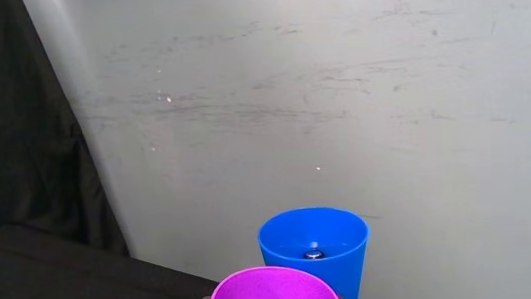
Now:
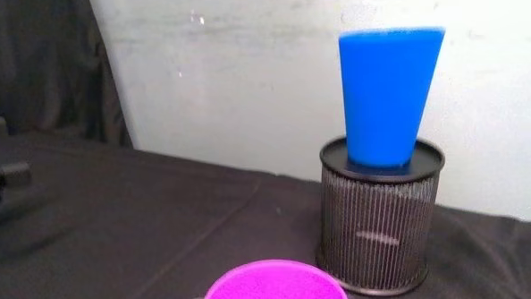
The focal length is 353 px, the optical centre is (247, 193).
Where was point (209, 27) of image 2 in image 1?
[176, 105]
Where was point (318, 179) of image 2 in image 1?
hidden
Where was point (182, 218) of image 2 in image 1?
out of view
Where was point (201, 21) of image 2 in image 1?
[168, 99]
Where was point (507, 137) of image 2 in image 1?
[484, 214]
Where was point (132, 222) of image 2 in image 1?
out of view
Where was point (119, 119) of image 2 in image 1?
[96, 194]
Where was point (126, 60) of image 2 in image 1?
[100, 135]
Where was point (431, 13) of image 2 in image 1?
[392, 95]
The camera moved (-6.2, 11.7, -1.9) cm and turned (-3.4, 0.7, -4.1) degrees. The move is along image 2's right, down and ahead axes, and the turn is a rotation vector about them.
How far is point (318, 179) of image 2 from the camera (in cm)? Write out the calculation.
Match in image 1: hidden, so can't triangulate
Depth by eye ≈ 78.3 cm
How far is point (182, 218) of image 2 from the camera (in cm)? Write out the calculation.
Match in image 1: out of view, so can't triangulate
Depth by eye ≈ 38.4 cm
